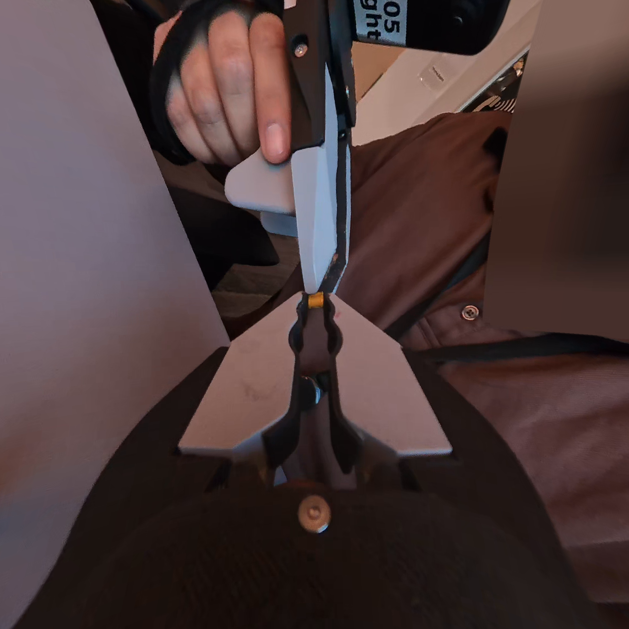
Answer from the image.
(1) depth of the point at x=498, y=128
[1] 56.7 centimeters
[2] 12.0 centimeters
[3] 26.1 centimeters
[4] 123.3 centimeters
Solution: 3
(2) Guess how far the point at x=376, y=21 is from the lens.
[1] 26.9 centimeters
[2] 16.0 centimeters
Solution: 2
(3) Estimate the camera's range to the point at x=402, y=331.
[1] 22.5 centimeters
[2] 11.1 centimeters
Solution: 1
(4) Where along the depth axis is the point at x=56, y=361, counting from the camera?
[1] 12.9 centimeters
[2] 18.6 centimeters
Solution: 1
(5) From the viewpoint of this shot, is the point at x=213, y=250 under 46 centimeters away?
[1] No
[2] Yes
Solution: 2
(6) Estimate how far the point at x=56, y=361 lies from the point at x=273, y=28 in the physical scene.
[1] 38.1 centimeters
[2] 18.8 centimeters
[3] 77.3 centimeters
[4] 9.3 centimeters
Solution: 2
